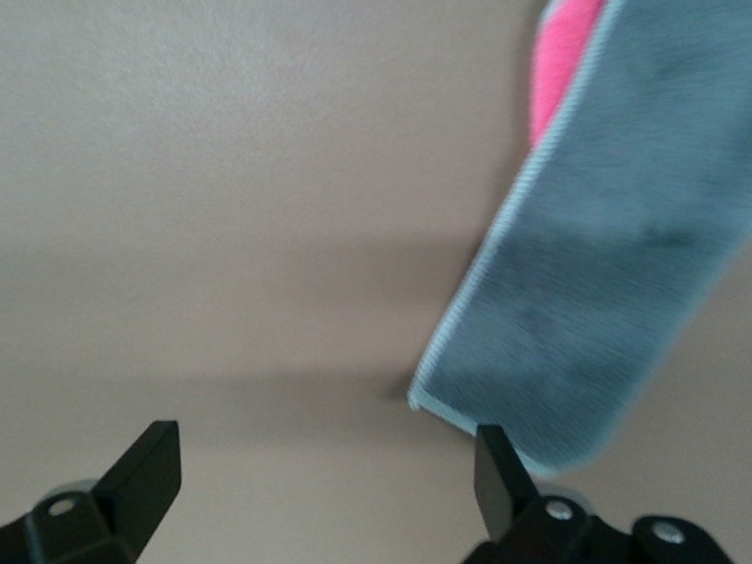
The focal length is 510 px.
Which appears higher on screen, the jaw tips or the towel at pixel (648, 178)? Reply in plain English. In the picture, the towel at pixel (648, 178) appears higher than the jaw tips.
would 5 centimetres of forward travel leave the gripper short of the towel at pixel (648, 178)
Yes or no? yes
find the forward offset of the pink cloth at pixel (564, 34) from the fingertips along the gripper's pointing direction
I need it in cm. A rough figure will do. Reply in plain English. Along where the gripper points, the separation between its tips and the pink cloth at pixel (564, 34) is 6 centimetres.
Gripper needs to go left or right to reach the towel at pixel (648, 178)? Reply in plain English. Relative to the gripper, the towel at pixel (648, 178) is on the right.
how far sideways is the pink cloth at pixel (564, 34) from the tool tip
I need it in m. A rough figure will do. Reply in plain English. The lateral shift required before the jaws line up with the pink cloth at pixel (564, 34) is 0.09 metres right.
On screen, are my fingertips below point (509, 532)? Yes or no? No.
